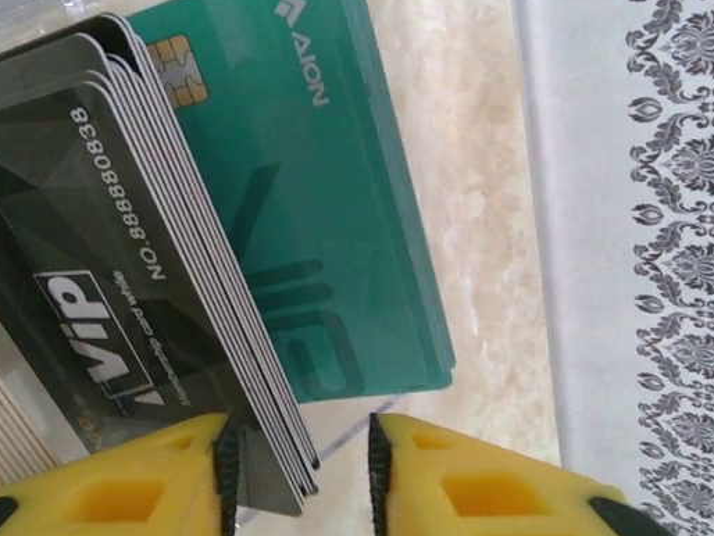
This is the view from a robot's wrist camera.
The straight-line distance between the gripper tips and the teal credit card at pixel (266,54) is 6.4 centimeters.
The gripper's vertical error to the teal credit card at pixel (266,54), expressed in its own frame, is 6.0 centimeters up.
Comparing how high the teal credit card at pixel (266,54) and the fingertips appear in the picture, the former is higher.
